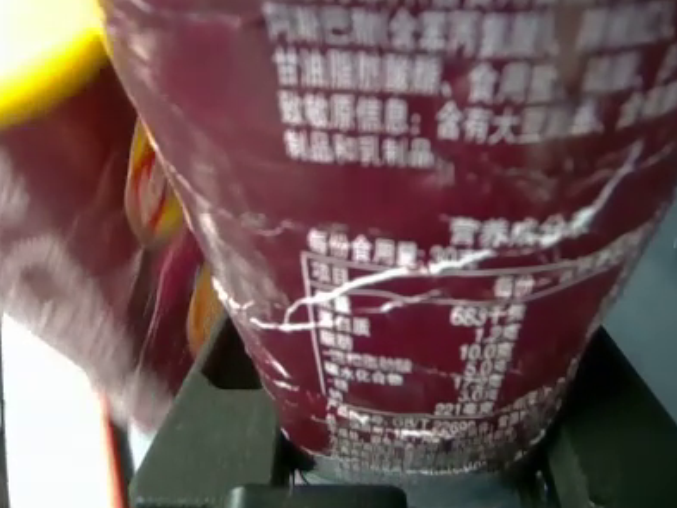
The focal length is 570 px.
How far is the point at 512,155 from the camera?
0.130 ft

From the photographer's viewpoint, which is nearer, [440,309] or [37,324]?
[440,309]

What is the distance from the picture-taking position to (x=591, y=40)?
34 millimetres

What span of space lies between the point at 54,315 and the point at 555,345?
13.2cm

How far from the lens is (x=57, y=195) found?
0.124 m

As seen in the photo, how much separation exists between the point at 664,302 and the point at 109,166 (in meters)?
0.274

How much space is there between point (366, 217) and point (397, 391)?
25 mm

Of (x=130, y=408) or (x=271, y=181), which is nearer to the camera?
(x=271, y=181)

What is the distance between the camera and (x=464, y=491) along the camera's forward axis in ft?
0.262

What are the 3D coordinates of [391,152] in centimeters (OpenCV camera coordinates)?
(0.4, -0.7, 4.0)

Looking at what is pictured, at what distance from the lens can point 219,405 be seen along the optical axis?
8.4 centimetres

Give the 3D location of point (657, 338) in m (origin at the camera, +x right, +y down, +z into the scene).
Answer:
(0.158, 0.042, 0.275)

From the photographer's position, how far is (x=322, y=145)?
0.041 metres

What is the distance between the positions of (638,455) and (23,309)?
0.139 m

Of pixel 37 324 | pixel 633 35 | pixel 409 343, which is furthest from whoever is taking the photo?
pixel 37 324

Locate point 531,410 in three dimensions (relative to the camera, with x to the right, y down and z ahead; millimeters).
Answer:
(24, 19, 69)

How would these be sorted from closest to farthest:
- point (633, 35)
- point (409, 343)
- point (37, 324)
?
point (633, 35) < point (409, 343) < point (37, 324)

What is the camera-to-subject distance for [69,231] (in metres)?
0.132

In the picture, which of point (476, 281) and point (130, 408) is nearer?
point (476, 281)

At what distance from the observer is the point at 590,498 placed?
70mm

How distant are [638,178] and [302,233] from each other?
2.7cm

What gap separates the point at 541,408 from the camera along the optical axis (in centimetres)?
7.1

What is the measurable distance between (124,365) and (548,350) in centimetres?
14.6
